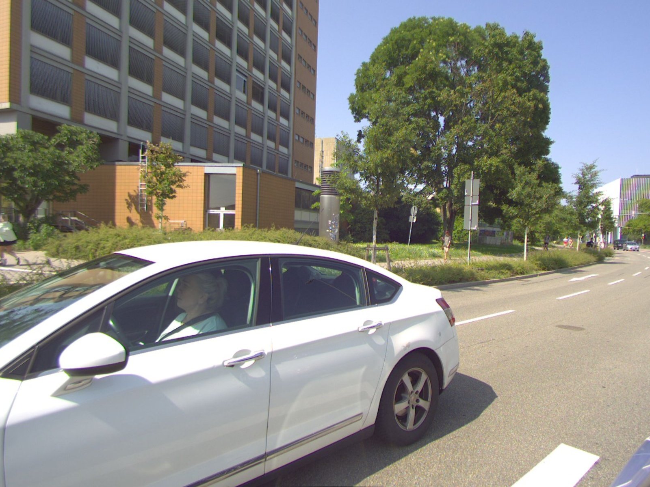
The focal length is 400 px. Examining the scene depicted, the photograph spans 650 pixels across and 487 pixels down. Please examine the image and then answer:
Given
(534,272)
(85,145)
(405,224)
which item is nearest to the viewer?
(534,272)

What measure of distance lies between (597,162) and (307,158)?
3985 cm

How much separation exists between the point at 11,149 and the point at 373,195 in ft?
67.9

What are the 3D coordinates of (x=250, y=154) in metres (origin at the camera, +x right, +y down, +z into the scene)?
(-9.78, -11.27, 53.38)

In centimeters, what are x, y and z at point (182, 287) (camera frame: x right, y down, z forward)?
(-119, 35, 340)

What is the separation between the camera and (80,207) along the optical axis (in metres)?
26.4

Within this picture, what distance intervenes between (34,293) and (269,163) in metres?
48.9

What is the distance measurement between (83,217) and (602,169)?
34567mm

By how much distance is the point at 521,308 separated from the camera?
8884mm

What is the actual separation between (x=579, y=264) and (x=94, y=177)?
99.2 feet

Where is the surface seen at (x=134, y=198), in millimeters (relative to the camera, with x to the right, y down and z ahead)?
(-11843, -2694, 25408)

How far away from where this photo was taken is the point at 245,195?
23802 mm

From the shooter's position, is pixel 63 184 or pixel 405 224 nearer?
pixel 63 184

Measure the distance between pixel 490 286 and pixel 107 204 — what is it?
922 inches

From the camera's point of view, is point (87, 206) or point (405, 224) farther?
point (405, 224)

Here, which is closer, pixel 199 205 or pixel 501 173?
pixel 199 205

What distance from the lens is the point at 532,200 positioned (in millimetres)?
18884

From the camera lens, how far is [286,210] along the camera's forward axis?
1107 inches

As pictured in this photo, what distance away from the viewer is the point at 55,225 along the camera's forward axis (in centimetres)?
2544

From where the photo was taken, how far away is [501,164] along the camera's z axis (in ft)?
84.3

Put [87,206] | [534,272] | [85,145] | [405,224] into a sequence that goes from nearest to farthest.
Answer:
[534,272] → [85,145] → [87,206] → [405,224]

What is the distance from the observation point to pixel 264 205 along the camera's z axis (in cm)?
2568

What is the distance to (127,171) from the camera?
25513 mm
